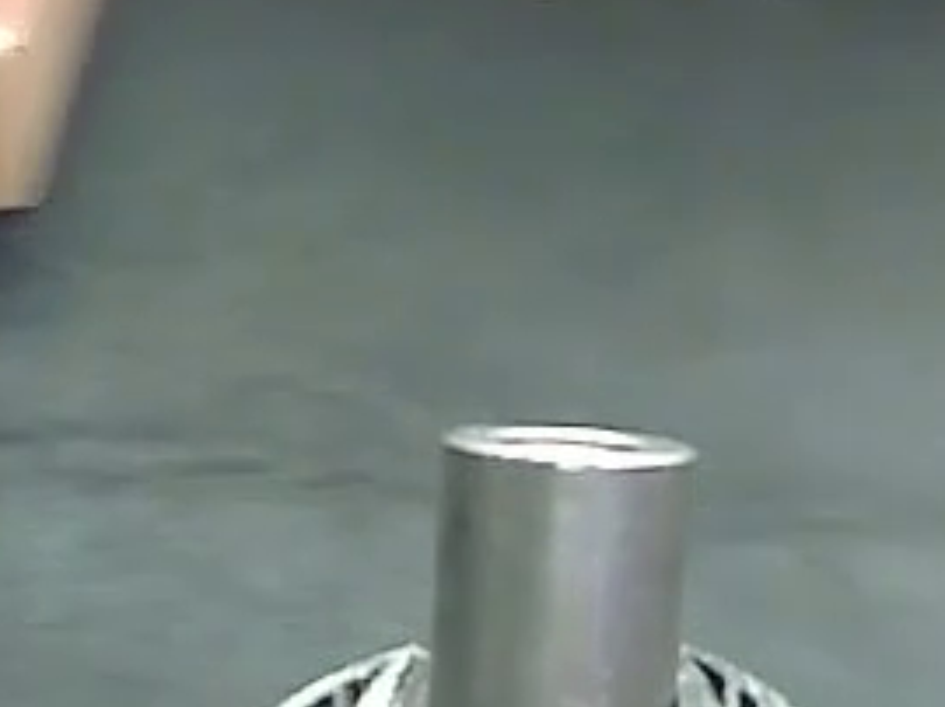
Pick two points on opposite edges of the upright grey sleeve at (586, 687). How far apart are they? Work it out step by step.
Actual size: about 1.8 cm
Opposite edges: (433, 670), (673, 697)
Size in pixels = sqrt((673 - 433)^2 + (697 - 670)^2) = 242 px
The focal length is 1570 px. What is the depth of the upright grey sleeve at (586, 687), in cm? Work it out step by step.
Depth = focal length * actual size / size in pixels = 1570 * 1.8 / 242 = 11.7 cm
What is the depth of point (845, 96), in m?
0.365
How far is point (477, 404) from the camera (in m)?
0.299
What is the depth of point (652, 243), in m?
0.330
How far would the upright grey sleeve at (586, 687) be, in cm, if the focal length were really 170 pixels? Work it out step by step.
Depth = focal length * actual size / size in pixels = 170 * 1.8 / 242 = 1.3 cm
